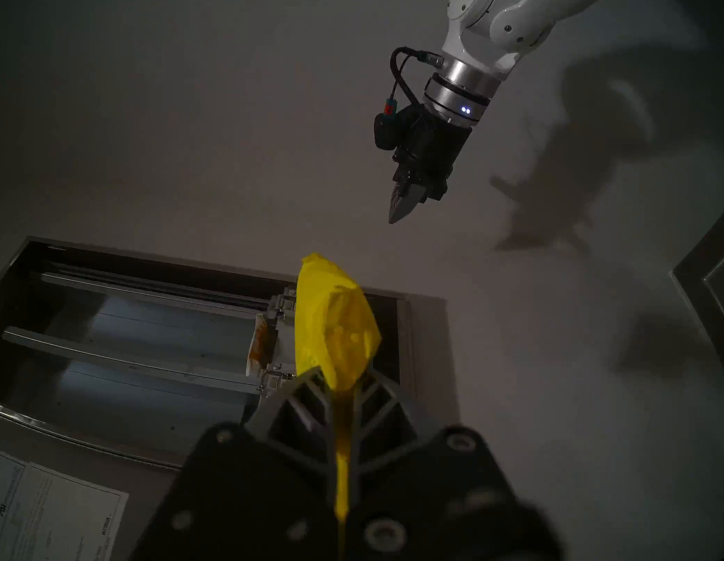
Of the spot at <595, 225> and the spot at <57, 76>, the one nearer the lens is the spot at <57, 76>.
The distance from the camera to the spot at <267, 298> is 53cm.
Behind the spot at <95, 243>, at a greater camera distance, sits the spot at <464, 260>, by 16cm.
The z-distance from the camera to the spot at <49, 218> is 58cm.
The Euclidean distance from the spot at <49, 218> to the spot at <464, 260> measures 88cm.
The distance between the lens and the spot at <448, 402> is 50cm.
